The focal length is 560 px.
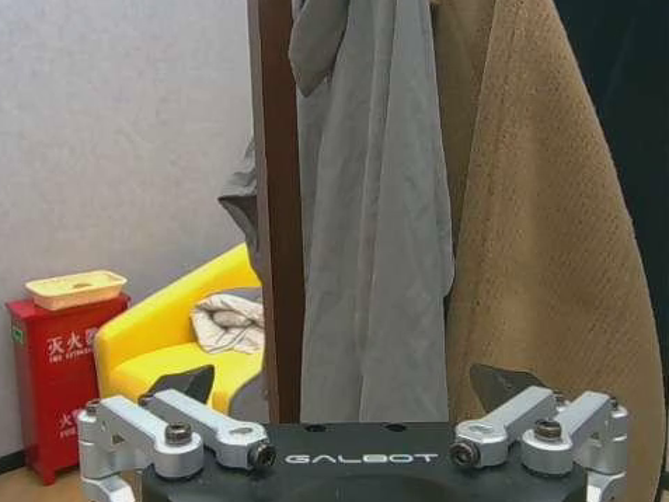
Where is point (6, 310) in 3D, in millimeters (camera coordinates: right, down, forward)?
(-1073, 195, 1760)

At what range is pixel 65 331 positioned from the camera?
5.525ft

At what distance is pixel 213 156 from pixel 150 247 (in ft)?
1.532

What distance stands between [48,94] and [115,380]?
982 mm

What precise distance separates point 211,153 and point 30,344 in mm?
1035

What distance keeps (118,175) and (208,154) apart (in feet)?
1.306

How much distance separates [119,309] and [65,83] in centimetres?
79.8

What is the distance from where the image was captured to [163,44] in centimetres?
208.8

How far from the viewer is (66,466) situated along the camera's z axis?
1.743 metres

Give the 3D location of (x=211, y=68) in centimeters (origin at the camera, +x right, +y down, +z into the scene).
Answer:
(-50.5, -75.0, 223.9)

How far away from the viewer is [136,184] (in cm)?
206.5

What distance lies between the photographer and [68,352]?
1.693 meters

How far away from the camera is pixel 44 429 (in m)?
1.674

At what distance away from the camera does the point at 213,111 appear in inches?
89.44

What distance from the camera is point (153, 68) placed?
2070 millimetres

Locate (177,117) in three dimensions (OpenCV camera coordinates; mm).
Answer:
(-622, -531, 2164)

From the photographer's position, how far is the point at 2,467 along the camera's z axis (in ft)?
5.814

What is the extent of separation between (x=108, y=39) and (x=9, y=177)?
60.3 centimetres
